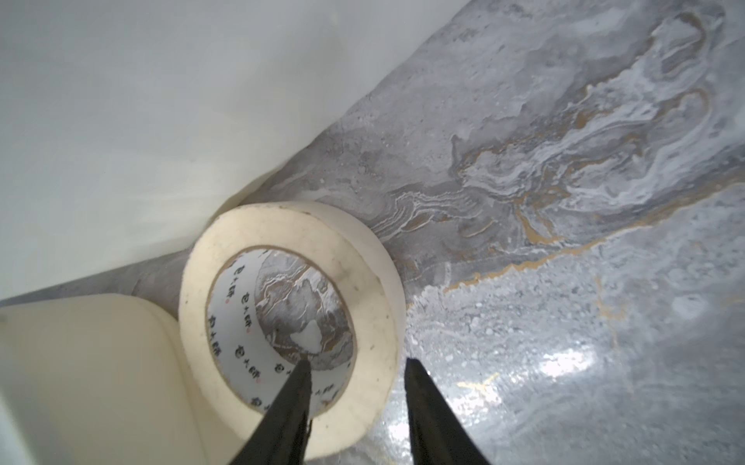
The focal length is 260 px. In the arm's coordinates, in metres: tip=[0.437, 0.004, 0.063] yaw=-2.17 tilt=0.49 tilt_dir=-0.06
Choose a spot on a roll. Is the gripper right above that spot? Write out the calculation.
Roll: at (293, 289)
Spot straight below the gripper: (370, 357)
Error right in the image: about -0.055 m
Error up in the image: about 0.013 m
Image right, in the arm's axes = (cos(yaw), sin(yaw)) = (cos(-2.17), sin(-2.17)) = (-0.564, -0.826)
Image up, in the arm's axes = (-sin(yaw), cos(yaw)) = (0.826, -0.564)
Move = error right * image right + error up * image up = -0.055 * (-0.564, -0.826) + 0.013 * (0.826, -0.564) = (0.042, 0.038) m
Target = tip + move = (0.437, 0.004) + (0.042, 0.038) = (0.479, 0.042) m
Length of the move = sqrt(0.042^2 + 0.038^2) = 0.057 m
Lined up (within 0.02 m)? 0.057 >= 0.02, so no
